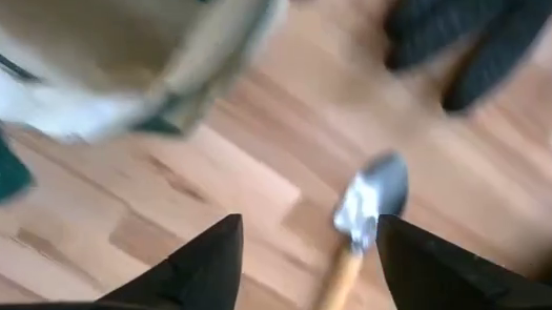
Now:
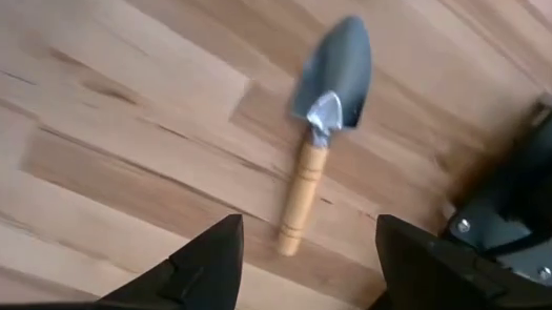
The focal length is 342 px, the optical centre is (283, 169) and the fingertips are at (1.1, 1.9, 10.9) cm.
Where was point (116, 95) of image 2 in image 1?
[192, 194]
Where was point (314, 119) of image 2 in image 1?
[353, 230]
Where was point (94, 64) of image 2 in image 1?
[179, 170]
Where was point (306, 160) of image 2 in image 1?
[342, 263]
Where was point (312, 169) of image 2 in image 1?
[348, 272]
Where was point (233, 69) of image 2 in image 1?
[290, 184]
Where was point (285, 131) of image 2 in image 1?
[326, 238]
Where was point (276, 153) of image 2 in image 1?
[316, 255]
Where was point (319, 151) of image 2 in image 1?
[354, 258]
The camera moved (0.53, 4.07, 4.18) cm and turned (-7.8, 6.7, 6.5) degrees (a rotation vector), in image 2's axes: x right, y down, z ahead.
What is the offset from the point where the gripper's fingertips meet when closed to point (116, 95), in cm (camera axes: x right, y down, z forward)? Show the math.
Match in image 1: (192, 194)
Lens distortion: small
Corrected for the turn = (192, 194) rotated by (7.8, -6.7, -6.5) degrees = (149, 160)
Parallax in y = 160 - 95 = 65 px
Pixels from centre = 160 - 169 = -9 px
Depth = (focal length * move down - pixels from centre * move ahead) / parallax = (342 * 4.07 - (-9) * 4.18) / 65 = (1391.94 - (-37.62)) / 65 = 1429.56 / 65 = 22.0 cm
Right of the camera = (x - centre x) * depth / focal length = (116 - 283) * 22.0 / 342 = -10.7 cm
Down from the camera = (y - centre y) * depth / focal length = (95 - 169) * 22.0 / 342 = -4.8 cm
From the fingertips = (right, down, depth) - fingertips = (-10.7, -4.8, 22.0) - (1.1, 1.9, 10.9) = (-11.8, -6.7, 11.1) cm
Between the fingers? no
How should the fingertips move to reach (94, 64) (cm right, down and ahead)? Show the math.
Match in image 1: (179, 170)
Lens distortion: small
Corrected for the turn = (179, 170) rotated by (7.8, -6.7, -6.5) degrees = (131, 137)
Parallax in y = 137 - 64 = 73 px
Pixels from centre = 137 - 169 = -32 px
Depth = (focal length * move down - pixels from centre * move ahead) / parallax = (342 * 4.07 - (-32) * 4.18) / 73 = (1391.94 - (-133.76)) / 73 = 1525.7 / 73 = 20.9 cm
Right of the camera ~ -11.7 cm
Down from the camera ~ -6.5 cm
From the fingertips = (right, down, depth) - fingertips = (-11.7, -6.5, 20.9) - (1.1, 1.9, 10.9) = (-12.8, -8.4, 10.0) cm
Between the fingers? no
